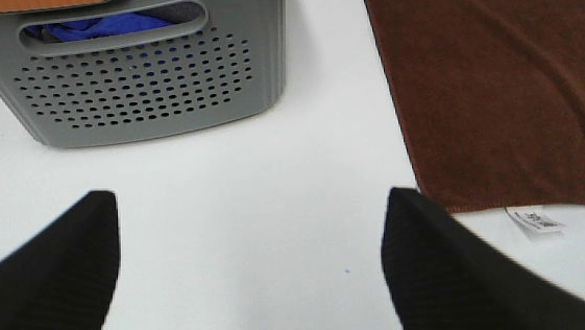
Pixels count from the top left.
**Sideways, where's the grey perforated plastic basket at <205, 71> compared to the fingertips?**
It comes to 1.1 in to the left.

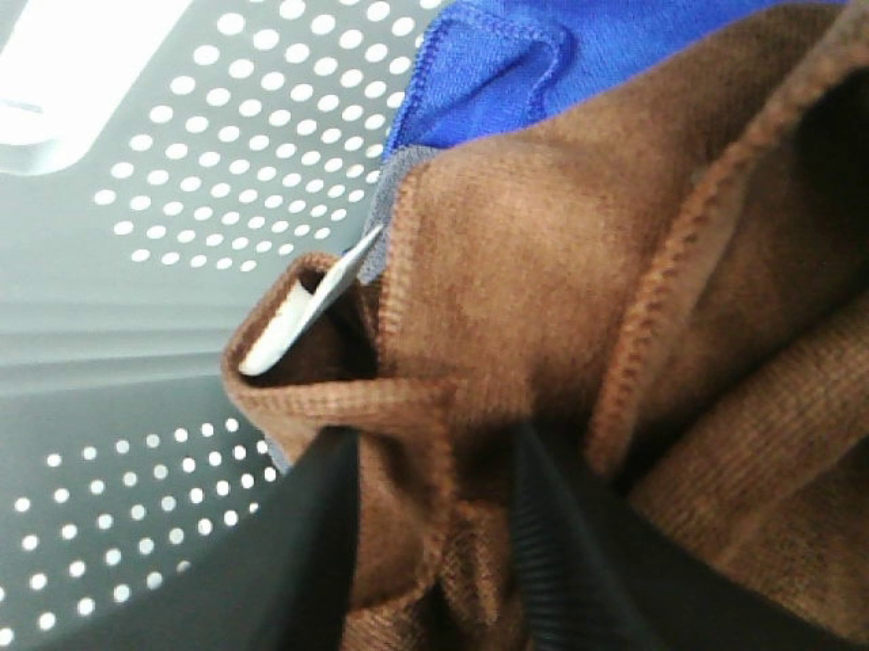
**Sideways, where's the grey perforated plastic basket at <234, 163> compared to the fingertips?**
It comes to 2.3 in to the left.

